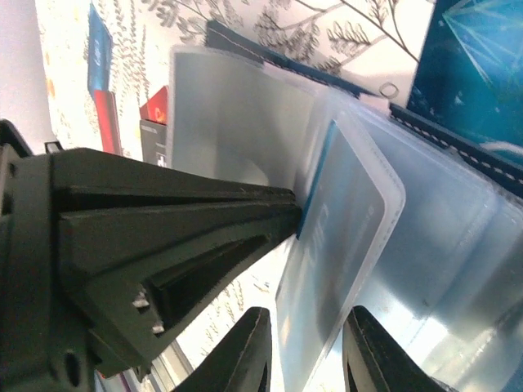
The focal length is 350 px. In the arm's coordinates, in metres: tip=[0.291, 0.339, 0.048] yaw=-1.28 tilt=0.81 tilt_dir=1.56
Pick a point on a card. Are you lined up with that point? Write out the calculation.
Card: pixel (341, 237)
Spot straight below the gripper: (323, 317)
Gap right in the picture ≈ 0.004 m
Gap up in the picture ≈ 0.024 m
Picture right, in the arm's axes = (cos(yaw), sin(yaw)) = (cos(-1.28), sin(-1.28)) = (0.287, -0.958)
Picture up, in the arm's axes = (-sin(yaw), cos(yaw)) = (0.958, 0.287)
Move = gap right × picture right + gap up × picture up = 0.004 × (0.287, -0.958) + 0.024 × (0.958, 0.287) = (0.024, 0.003) m
Target = tip + move = (0.291, 0.339) + (0.024, 0.003) = (0.315, 0.342) m
Length of the move = √(0.024² + 0.003²) = 0.024 m
Lined up (within 0.02 m)? 0.024 ≥ 0.02, so no
